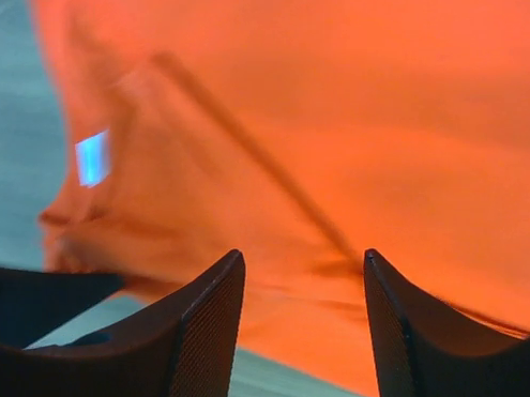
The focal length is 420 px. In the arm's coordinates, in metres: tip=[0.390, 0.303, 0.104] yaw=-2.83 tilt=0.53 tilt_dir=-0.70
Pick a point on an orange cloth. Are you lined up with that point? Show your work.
Orange cloth: at (440, 107)
Where the gripper would land: (353, 178)
Gap right in the image: about 0.040 m
Gap up in the image: about 0.040 m
Image right, in the arm's axes = (cos(yaw), sin(yaw)) = (cos(-2.83), sin(-2.83)) = (-0.952, -0.307)
Image up, in the arm's axes = (-sin(yaw), cos(yaw)) = (0.307, -0.952)
Move = gap right * image right + gap up * image up = 0.040 * (-0.952, -0.307) + 0.040 * (0.307, -0.952) = (-0.026, -0.050) m
New position = tip + move = (0.390, 0.303) + (-0.026, -0.050) = (0.364, 0.253) m
Length of the move = sqrt((-0.026)^2 + (-0.050)^2) = 0.056 m
Lined up (within 0.02 m)? 0.056 >= 0.02, so no
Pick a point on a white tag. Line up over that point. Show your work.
White tag: at (91, 150)
Where the gripper would land: (353, 178)
Gap right in the image: about -0.156 m
Gap up in the image: about 0.007 m
Image right, in the arm's axes = (cos(yaw), sin(yaw)) = (cos(-2.83), sin(-2.83)) = (-0.952, -0.307)
Image up, in the arm's axes = (-sin(yaw), cos(yaw)) = (0.307, -0.952)
Move = gap right * image right + gap up * image up = -0.156 * (-0.952, -0.307) + 0.007 * (0.307, -0.952) = (0.151, 0.041) m
New position = tip + move = (0.390, 0.303) + (0.151, 0.041) = (0.541, 0.344) m
Length of the move = sqrt(0.151^2 + 0.041^2) = 0.156 m
Lined up already (within 0.02 m)? 0.156 >= 0.02, so no
